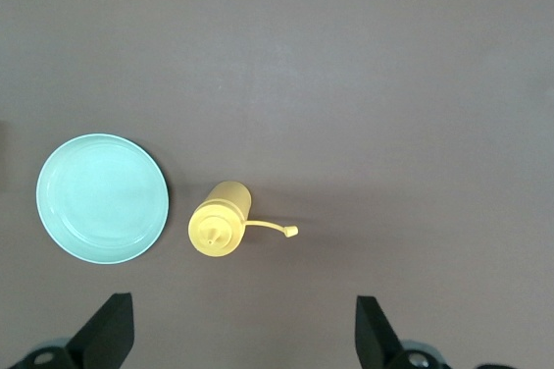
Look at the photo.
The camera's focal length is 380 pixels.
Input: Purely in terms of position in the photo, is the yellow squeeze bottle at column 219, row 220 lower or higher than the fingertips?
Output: higher
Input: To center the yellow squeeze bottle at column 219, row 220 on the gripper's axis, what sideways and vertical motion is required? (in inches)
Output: 1.8 to the left / 1.1 down
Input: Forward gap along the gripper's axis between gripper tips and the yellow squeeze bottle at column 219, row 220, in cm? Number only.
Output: 25.3
